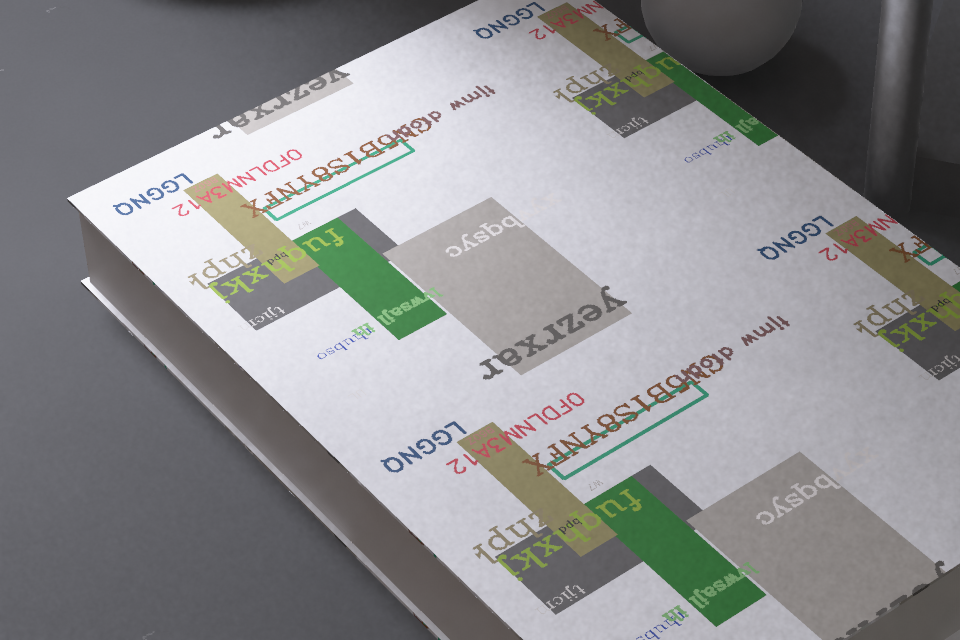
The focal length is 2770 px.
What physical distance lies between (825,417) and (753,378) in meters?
0.019

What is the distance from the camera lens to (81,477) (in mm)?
638

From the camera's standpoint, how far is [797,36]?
2.471ft

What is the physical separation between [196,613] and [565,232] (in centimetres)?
12.7

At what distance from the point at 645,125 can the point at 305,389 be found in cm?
12.1

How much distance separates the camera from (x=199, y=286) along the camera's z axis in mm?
643

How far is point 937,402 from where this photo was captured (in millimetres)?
610

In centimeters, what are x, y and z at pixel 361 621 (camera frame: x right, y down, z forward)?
(-2.6, 6.6, 60.5)

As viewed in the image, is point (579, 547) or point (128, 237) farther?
point (128, 237)

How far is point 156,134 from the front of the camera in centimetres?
72.9

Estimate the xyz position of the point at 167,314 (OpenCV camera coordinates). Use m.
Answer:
(-0.073, -0.001, 0.651)

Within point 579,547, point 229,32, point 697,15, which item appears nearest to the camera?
point 579,547

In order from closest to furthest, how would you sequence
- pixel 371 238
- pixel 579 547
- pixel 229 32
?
pixel 579 547
pixel 371 238
pixel 229 32

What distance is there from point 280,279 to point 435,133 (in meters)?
0.063

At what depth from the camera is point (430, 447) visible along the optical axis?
0.604 m

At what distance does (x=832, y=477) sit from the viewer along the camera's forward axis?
1.950ft

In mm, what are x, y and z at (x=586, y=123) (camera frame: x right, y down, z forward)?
(26, -48, 684)

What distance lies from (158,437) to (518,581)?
11.3 centimetres

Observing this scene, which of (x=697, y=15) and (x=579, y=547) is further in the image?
(x=697, y=15)

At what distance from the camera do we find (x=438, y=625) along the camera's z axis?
1.970 ft

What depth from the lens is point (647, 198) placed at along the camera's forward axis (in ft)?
2.173

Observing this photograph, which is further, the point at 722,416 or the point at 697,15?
the point at 697,15
